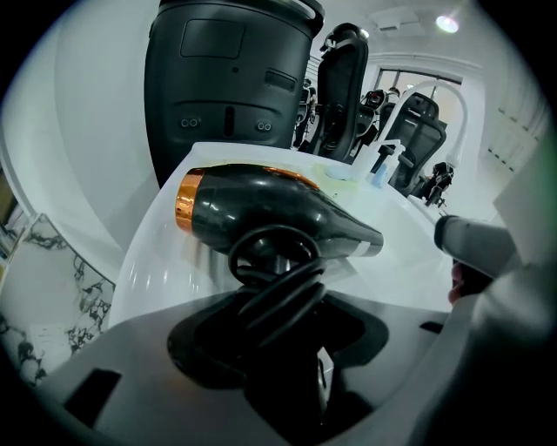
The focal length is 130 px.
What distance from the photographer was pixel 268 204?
0.275 feet

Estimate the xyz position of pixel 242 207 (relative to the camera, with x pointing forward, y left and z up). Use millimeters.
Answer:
(81, 23, 10)

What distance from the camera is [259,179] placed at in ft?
0.28

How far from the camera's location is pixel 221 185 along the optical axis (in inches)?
3.19

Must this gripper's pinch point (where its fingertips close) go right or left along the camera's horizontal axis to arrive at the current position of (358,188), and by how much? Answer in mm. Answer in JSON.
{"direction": "right", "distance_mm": 232}

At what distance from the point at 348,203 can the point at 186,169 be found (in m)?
0.39

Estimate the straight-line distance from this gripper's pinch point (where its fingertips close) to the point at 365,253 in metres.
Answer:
0.09

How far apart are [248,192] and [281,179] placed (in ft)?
0.08

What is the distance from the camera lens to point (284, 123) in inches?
16.24

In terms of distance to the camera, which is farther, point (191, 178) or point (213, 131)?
point (213, 131)

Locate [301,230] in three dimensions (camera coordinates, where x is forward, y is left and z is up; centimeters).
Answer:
(9.4, -1.7, -0.5)

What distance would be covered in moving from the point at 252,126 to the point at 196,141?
7.31 inches

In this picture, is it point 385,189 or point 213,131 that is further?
point 385,189

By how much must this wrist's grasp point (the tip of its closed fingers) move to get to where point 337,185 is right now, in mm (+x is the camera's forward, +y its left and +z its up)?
(212, -148, 153)

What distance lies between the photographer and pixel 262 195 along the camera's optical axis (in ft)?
0.27

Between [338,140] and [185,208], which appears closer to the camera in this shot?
[185,208]

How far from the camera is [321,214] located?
0.315ft

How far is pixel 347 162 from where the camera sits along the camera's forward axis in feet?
1.86

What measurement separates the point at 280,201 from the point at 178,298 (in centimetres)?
10.4

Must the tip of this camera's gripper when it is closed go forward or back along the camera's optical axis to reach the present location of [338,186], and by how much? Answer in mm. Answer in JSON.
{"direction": "forward", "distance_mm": 215}

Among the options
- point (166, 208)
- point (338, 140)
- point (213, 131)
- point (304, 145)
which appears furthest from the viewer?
point (304, 145)

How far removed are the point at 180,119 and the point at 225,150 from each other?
0.21m

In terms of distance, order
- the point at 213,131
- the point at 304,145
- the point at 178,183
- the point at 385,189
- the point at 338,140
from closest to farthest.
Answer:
1. the point at 178,183
2. the point at 213,131
3. the point at 385,189
4. the point at 338,140
5. the point at 304,145

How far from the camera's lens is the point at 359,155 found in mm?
318

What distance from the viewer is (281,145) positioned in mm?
472

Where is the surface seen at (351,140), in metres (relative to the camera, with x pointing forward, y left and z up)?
(0.492, -0.331, 0.378)

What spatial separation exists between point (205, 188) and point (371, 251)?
17.1cm
